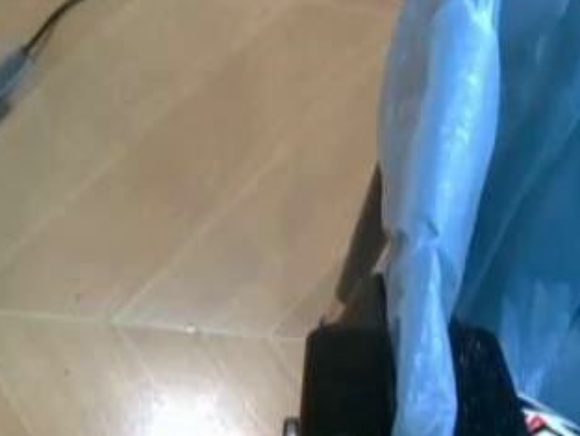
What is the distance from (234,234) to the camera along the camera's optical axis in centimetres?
81.3

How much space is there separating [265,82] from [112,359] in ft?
1.163

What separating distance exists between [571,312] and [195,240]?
25.15 inches

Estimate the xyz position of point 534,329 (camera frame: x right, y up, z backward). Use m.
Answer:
(0.091, -0.031, -0.213)

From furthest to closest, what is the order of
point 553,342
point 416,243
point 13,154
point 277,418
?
point 13,154, point 277,418, point 553,342, point 416,243

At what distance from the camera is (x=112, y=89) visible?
86.8cm

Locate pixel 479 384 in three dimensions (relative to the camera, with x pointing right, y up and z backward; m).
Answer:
(0.034, -0.022, -0.102)

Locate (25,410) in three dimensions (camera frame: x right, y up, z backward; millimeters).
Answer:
(-317, -175, -737)

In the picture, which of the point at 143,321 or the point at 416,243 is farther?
the point at 143,321

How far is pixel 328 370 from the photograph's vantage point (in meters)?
0.105

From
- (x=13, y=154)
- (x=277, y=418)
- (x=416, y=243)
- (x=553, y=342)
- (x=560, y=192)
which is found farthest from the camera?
(x=13, y=154)

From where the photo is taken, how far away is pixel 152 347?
0.765 metres

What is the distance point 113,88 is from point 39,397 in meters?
0.327

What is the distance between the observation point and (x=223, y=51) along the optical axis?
892 mm

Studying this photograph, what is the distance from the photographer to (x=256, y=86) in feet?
2.882

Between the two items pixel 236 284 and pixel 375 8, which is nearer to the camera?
pixel 236 284

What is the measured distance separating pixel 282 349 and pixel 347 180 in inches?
7.94

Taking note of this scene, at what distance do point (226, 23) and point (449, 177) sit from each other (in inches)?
33.05

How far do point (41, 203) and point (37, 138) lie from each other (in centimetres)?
7.1

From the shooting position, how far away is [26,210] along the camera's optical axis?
0.812m

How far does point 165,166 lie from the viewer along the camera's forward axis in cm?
83.7

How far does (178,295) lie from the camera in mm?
786

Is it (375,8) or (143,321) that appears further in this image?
(375,8)
